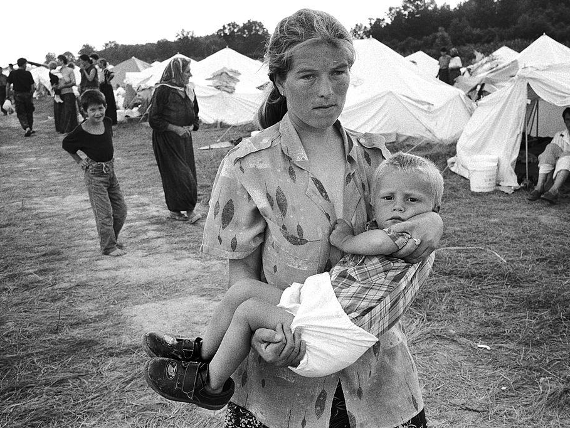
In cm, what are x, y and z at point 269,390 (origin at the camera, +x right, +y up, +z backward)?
(-4, -47, -143)

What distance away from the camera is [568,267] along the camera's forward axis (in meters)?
4.62

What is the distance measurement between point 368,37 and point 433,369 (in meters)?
11.7

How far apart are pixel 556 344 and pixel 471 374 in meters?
0.71

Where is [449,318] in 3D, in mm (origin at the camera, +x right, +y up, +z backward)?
(1158, -736, -3780)

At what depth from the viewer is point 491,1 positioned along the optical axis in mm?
46448

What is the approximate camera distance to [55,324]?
384 centimetres

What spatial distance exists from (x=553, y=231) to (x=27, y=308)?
5.07 metres

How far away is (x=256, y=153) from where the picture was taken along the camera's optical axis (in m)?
1.43

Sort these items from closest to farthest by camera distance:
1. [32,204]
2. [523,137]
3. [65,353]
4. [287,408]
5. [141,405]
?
[287,408], [141,405], [65,353], [32,204], [523,137]

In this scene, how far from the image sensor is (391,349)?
149 cm

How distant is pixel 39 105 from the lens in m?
26.9

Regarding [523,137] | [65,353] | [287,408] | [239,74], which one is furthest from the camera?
[239,74]

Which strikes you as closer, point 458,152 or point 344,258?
point 344,258

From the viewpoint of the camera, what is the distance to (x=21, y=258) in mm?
5299

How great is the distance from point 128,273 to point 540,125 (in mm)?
8265

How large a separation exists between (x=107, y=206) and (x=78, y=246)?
2.71ft

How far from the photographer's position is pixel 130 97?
67.2ft

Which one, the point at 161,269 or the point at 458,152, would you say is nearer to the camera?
the point at 161,269

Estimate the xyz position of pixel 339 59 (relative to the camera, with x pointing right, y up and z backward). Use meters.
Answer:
(0.14, 0.40, -1.40)

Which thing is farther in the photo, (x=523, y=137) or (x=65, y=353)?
(x=523, y=137)

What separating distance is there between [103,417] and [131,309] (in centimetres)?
138

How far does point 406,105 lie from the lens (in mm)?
11423
